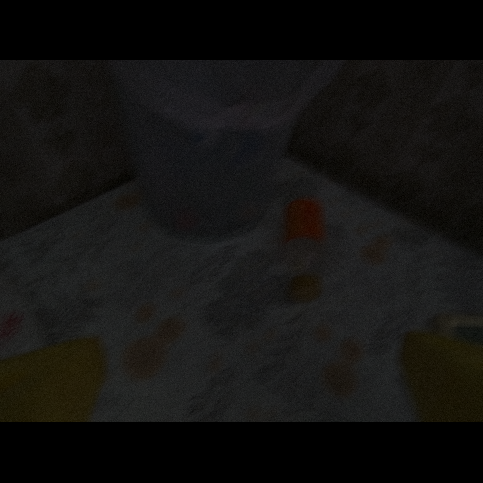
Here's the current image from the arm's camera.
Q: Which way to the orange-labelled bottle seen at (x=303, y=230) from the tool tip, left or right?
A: right
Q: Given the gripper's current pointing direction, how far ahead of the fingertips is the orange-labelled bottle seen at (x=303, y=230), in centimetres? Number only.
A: 30.1
